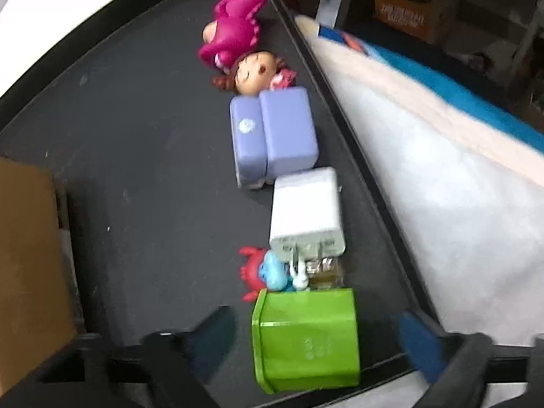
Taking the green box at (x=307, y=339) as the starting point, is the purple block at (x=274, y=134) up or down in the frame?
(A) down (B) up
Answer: (B)
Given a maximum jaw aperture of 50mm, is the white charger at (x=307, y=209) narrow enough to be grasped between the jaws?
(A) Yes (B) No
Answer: (A)
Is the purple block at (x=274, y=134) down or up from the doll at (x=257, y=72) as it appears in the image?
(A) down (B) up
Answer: (A)
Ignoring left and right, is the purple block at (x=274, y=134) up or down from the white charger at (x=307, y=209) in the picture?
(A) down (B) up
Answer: (B)
